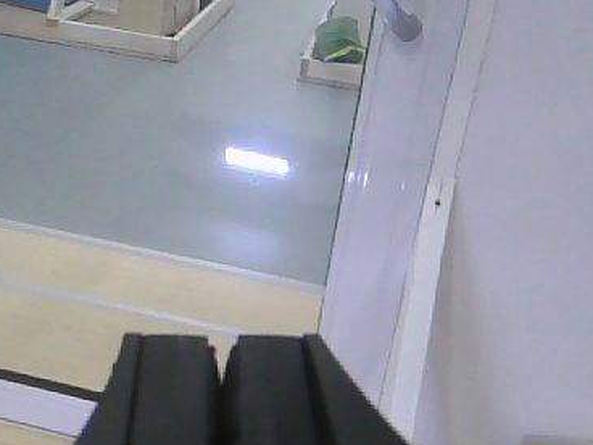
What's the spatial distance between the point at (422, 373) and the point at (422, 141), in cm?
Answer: 31.8 cm
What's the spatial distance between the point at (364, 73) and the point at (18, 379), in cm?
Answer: 81.5 cm
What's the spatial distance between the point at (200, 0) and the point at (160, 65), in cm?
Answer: 10.6 cm
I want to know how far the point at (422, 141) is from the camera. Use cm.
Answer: 104.3 cm
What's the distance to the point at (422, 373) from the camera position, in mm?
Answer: 1117 mm
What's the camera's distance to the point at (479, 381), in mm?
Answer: 1186 mm
